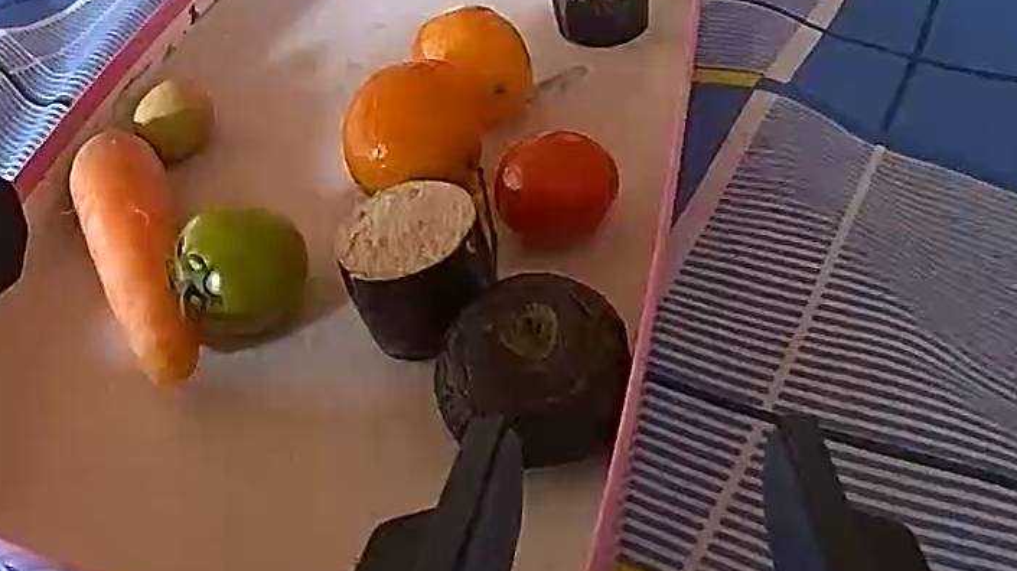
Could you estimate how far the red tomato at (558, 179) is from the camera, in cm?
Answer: 21.2 centimeters
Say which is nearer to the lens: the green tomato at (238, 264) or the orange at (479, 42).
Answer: the green tomato
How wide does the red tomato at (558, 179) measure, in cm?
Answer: 3.0 centimeters
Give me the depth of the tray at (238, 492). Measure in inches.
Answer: 6.8 inches
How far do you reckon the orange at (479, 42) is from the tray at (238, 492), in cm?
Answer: 13.8 centimeters
